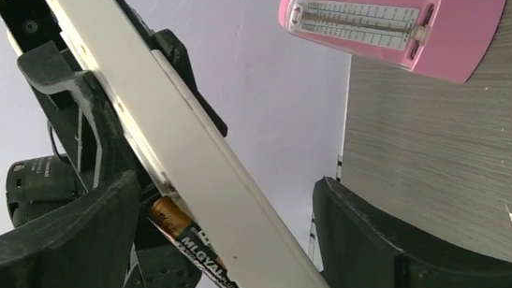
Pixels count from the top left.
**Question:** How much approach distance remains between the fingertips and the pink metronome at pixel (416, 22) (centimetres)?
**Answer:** The gripper's remaining advance to be level with the pink metronome at pixel (416, 22) is 25.7 cm.

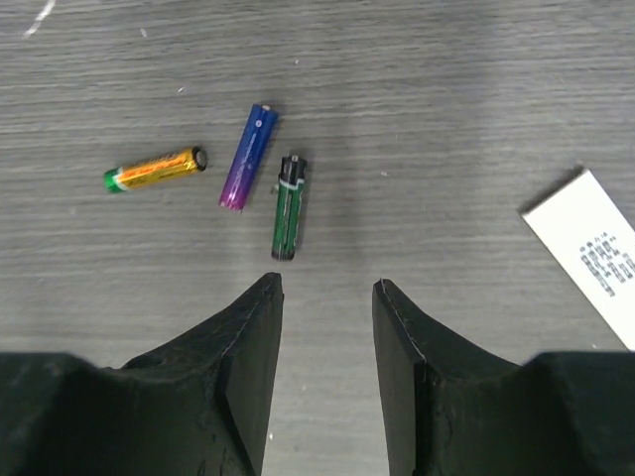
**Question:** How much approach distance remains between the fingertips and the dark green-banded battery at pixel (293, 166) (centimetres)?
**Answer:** The gripper's remaining advance to be level with the dark green-banded battery at pixel (293, 166) is 4.6 cm.

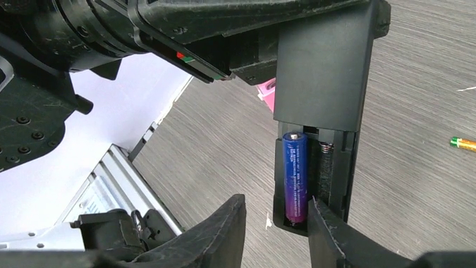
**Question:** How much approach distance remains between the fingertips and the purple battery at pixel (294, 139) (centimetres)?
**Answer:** The gripper's remaining advance to be level with the purple battery at pixel (294, 139) is 0.7 cm.

